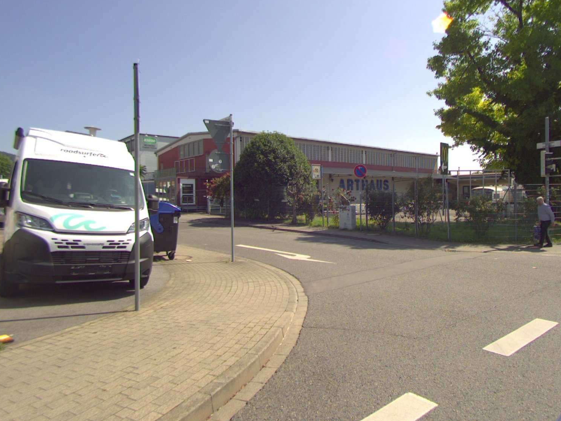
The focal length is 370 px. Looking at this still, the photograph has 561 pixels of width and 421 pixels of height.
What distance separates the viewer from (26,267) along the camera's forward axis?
515cm

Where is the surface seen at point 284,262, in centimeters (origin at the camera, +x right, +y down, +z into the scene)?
(11, 127, 963)

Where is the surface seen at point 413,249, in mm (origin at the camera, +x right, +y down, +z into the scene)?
(4340, 1206, 11996)

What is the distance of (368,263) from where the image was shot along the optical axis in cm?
910

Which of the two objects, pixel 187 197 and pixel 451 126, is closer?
pixel 451 126

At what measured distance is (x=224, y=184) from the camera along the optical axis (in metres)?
25.6

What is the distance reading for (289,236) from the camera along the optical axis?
1571 centimetres

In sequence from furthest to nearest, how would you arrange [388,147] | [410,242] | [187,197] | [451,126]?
[388,147] > [187,197] > [451,126] > [410,242]

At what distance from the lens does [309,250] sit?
1139cm

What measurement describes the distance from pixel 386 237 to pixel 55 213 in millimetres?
11891

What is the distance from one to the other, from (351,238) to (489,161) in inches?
437

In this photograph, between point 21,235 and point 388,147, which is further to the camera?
point 388,147

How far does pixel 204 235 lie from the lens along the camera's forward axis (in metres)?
17.0

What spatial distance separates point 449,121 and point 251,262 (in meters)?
18.0

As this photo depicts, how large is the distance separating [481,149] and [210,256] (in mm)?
19633

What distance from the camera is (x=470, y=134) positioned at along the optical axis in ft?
74.7

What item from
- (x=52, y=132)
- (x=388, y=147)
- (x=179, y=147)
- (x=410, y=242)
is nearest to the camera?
(x=52, y=132)

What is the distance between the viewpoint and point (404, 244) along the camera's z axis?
43.5 feet

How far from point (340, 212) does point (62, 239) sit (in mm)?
13638

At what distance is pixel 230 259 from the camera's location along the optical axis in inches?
395

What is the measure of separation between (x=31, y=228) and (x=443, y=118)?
22.3 metres

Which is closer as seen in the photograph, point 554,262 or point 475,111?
point 554,262

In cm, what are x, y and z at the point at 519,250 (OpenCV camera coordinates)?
(758, 123, 1153)
